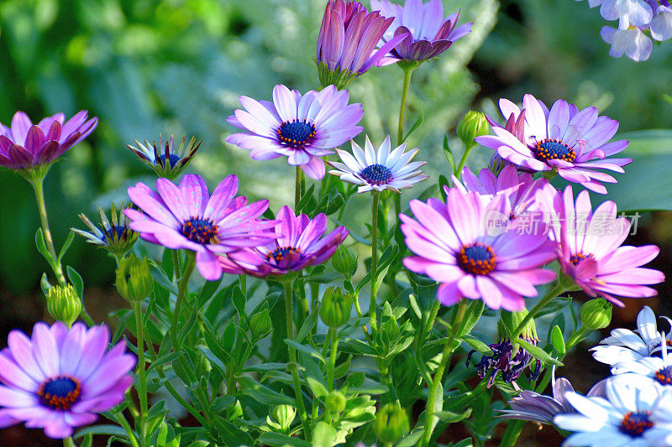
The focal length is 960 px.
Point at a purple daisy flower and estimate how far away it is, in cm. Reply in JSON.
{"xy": [559, 141], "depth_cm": 39.0}
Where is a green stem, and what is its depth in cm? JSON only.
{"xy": [294, 359], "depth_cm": 36.0}
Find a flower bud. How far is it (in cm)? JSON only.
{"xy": [134, 278], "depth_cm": 34.1}
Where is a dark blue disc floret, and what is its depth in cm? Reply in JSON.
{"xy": [553, 151], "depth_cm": 37.4}
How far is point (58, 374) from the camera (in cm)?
31.7
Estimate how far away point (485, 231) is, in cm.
33.8
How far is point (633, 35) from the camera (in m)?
0.416
